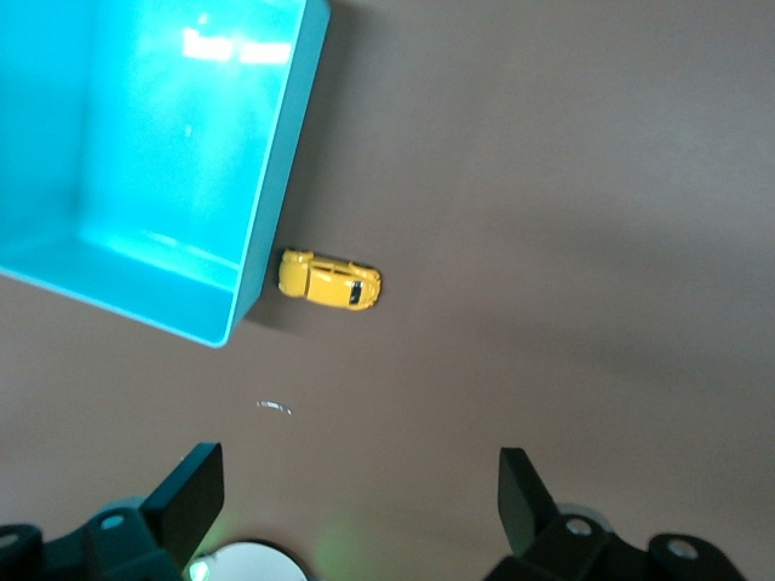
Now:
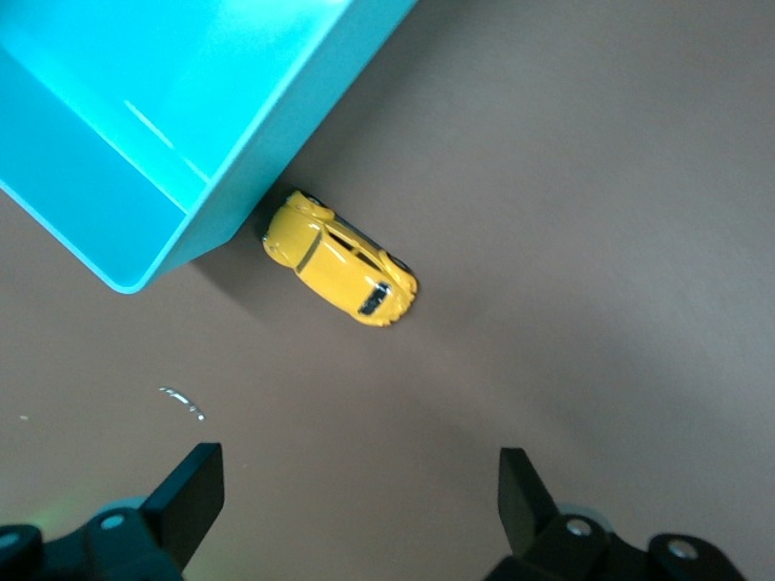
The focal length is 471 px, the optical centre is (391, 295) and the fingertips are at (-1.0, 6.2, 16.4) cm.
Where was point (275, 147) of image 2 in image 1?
[265, 227]
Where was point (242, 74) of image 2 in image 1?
[229, 191]
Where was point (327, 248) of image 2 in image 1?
[316, 275]
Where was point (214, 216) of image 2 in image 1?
[248, 285]
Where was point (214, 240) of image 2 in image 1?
[252, 298]
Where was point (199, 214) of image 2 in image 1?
[240, 288]
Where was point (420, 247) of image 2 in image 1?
[372, 250]
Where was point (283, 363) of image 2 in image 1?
[322, 356]
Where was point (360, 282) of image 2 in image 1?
[343, 287]
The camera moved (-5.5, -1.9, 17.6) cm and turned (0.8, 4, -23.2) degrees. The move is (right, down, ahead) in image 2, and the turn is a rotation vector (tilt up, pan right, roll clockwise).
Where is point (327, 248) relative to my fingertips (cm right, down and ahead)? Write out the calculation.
Same point in image 1: (316, 275)
Lens distortion: small
Corrected for the turn = (316, 275) rotated by (-0.8, -4, 23.2) degrees = (296, 246)
Parallax in x = 296 - 327 = -31 px
Pixels from centre = 296 - 391 = -95 px
Depth = (focal length * move right - pixels from centre * move ahead) / parallax = (471 * (-5.5) - (-95) * 17.6) / (-31) = (-2590.5 - (-1672)) / (-31) = -918.5 / (-31) = 29.6 cm
Right of the camera = (x - centre x) * depth / focal length = (327 - 391) * 29.6 / 471 = -4.0 cm
Down from the camera = (y - centre y) * depth / focal length = (248 - 295) * 29.6 / 471 = -3.0 cm
Offset = (right, down, depth) - fingertips = (-4.0, -3.0, 29.6) - (-1.0, 6.2, 16.4) = (-3.0, -9.2, 13.2) cm
Is that point where the fingertips would close? no
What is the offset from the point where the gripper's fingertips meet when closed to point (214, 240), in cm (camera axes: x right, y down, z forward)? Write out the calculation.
Same point in image 1: (252, 298)
Lens distortion: small
Corrected for the turn = (252, 298) rotated by (-0.8, -4, 23.2) degrees = (225, 242)
Parallax in x = 225 - 214 = 11 px
Pixels from centre = 225 - 391 = -166 px
Depth = (focal length * move right - pixels from centre * move ahead) / parallax = (471 * (-5.5) - (-166) * 17.6) / 11 = (-2590.5 - (-2921.6)) / 11 = 331.1 / 11 = 30.1 cm
Right of the camera = (x - centre x) * depth / focal length = (214 - 391) * 30.1 / 471 = -11.3 cm
Down from the camera = (y - centre y) * depth / focal length = (240 - 295) * 30.1 / 471 = -3.5 cm
Offset = (right, down, depth) - fingertips = (-11.3, -3.5, 30.1) - (-1.0, 6.2, 16.4) = (-10.3, -9.7, 13.7) cm
Is that point where the fingertips would close? no
